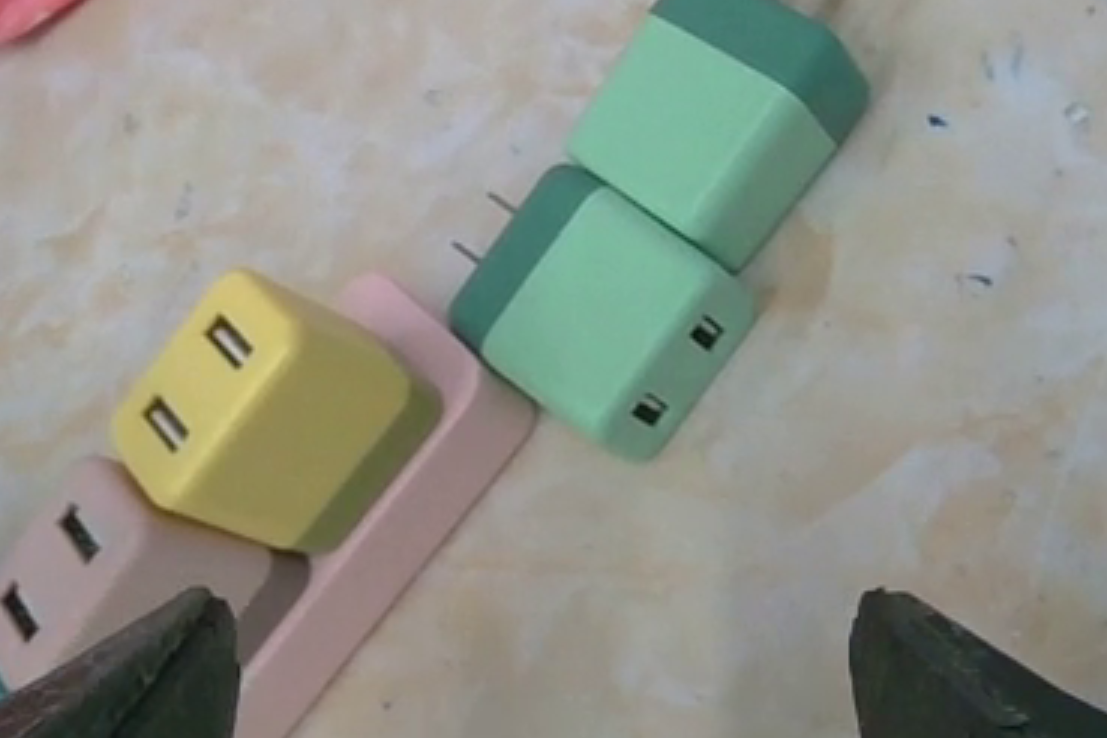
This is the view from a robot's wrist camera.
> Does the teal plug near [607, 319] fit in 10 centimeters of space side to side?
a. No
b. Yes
b. Yes
